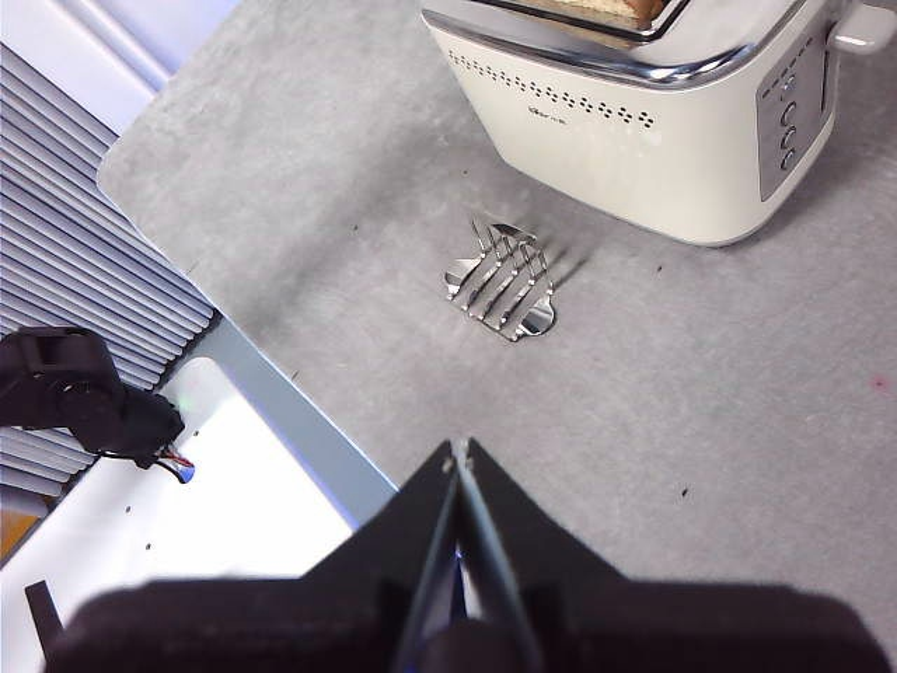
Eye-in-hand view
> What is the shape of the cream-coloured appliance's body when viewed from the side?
It is a box-like form with rounded corners that narrows towards its base.
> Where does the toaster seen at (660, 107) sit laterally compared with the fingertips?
4.1 inches to the right
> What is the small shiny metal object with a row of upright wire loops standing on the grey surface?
A metal toast rack
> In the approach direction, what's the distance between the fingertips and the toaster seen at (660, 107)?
9.8 inches
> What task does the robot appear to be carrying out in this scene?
It appears to be preparing to move toast from the toaster to the toast rack.
